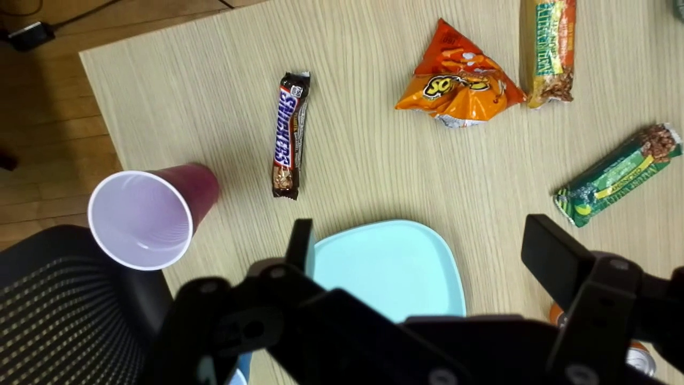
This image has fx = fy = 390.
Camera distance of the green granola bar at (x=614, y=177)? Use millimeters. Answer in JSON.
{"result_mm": 411}

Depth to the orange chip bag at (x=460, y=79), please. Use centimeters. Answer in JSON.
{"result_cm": 35.2}

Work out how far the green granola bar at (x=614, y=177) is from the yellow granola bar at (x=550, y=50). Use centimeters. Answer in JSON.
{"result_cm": 15.0}

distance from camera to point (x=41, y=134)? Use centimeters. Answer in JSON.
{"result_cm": 126.4}

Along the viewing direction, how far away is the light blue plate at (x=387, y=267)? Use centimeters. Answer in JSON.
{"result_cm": 47.3}

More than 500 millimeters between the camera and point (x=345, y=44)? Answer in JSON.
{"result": false}

